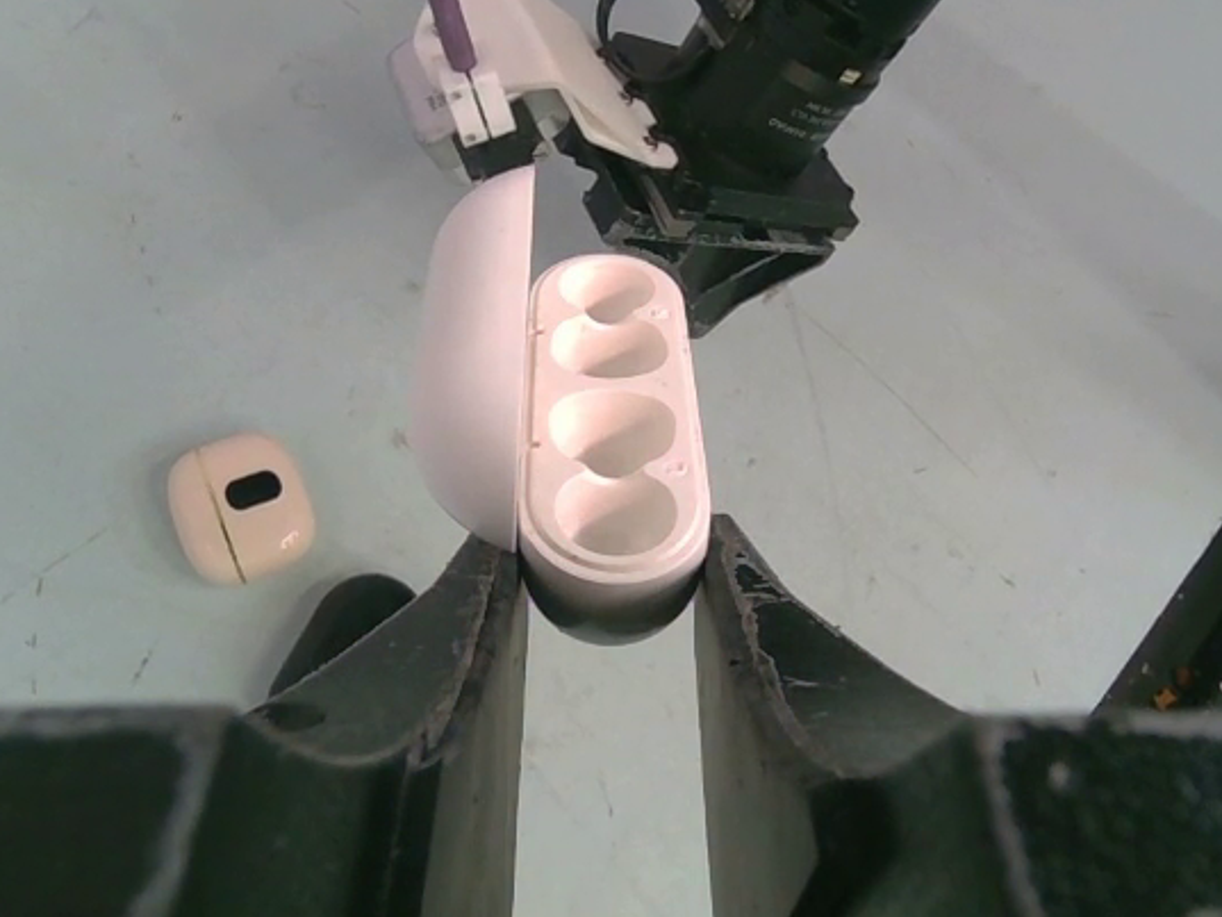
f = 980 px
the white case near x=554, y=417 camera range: 12.4 centimetres.
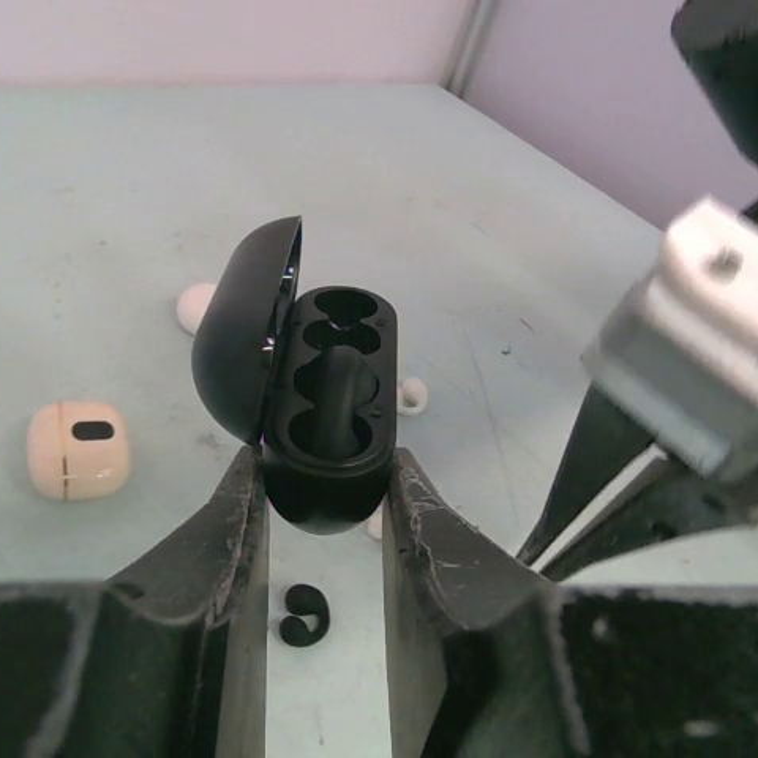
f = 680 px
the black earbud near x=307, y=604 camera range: 29.9 centimetres.
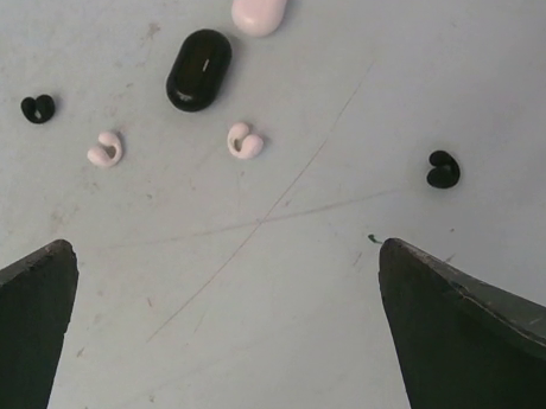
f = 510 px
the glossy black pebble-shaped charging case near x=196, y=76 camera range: 37.0 centimetres.
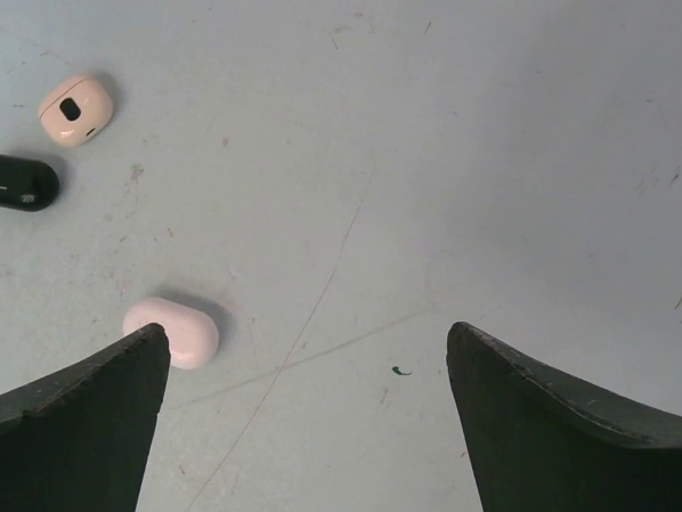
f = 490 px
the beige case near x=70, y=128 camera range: 35.8 centimetres.
